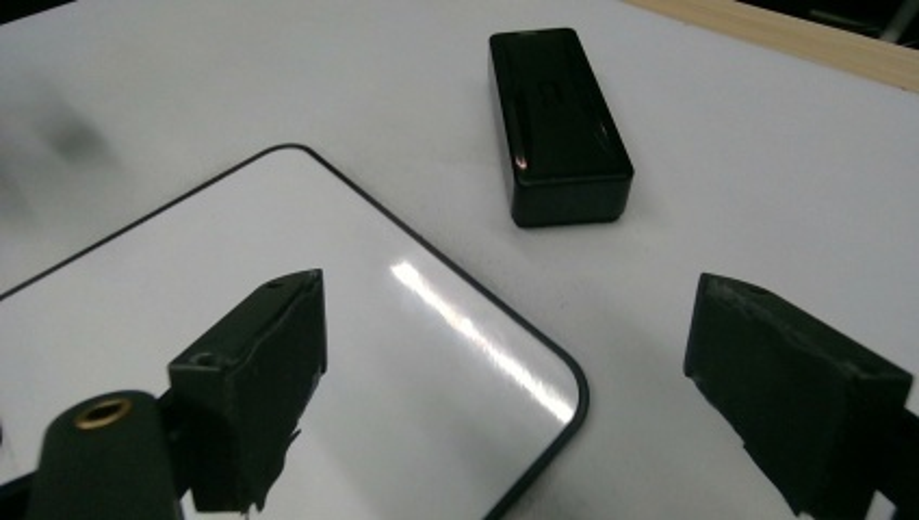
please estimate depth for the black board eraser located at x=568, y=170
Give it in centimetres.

Looks like 19.5cm.

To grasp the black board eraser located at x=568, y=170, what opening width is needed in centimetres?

Close to 4.7cm.

